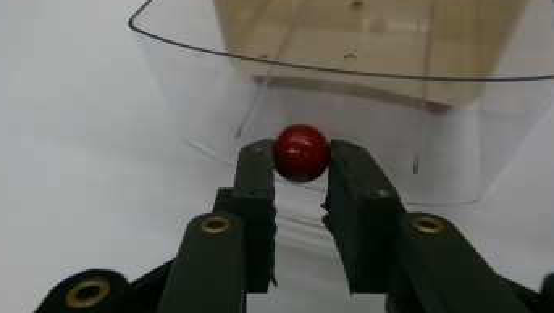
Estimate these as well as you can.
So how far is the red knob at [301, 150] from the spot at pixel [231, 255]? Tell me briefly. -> Somewhere around 4.2 centimetres.
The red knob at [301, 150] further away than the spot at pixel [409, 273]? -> yes
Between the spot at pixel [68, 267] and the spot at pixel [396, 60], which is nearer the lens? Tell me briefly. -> The spot at pixel [68, 267] is closest.
